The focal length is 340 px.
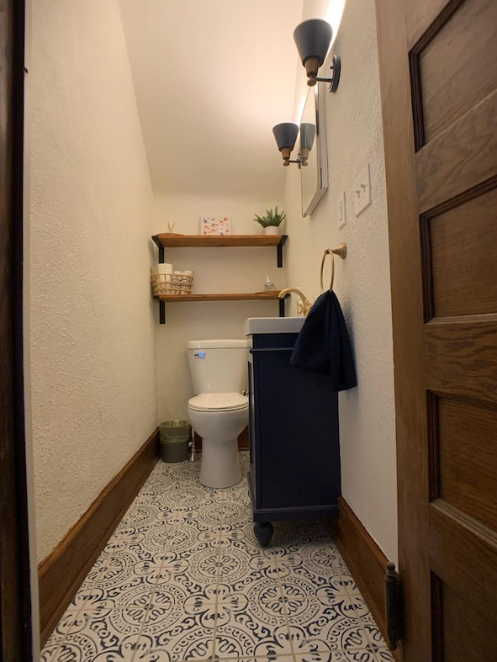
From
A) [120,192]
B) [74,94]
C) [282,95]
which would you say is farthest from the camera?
[282,95]

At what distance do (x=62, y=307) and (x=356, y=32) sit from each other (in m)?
1.27

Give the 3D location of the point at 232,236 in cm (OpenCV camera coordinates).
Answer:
(-11, -66, 237)

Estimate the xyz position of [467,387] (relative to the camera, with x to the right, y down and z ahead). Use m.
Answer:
(0.35, 0.09, 0.54)

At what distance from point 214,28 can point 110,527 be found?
2.55 meters

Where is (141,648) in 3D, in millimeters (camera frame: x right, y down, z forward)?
(-266, 792, 870)

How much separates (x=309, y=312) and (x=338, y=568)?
34.3 inches

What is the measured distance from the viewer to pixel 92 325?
1.32 m

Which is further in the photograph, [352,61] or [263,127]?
[263,127]

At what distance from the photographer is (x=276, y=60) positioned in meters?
1.97

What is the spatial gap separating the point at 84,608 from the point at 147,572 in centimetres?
21

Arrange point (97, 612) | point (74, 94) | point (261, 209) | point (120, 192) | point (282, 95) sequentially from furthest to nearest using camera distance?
point (261, 209)
point (282, 95)
point (120, 192)
point (74, 94)
point (97, 612)

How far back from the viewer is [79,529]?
1.11 metres

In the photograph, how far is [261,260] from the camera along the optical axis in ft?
8.57

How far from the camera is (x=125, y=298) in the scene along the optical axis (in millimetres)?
1758

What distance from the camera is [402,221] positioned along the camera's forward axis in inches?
26.6

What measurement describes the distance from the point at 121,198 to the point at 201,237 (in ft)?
2.39

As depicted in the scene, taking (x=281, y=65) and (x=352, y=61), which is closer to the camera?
(x=352, y=61)

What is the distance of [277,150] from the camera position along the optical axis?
2350 millimetres

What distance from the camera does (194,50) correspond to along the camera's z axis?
1.93 meters

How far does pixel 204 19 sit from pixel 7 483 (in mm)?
2340

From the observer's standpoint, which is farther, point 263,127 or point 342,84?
point 263,127

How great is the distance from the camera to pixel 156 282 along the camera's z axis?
90.0 inches
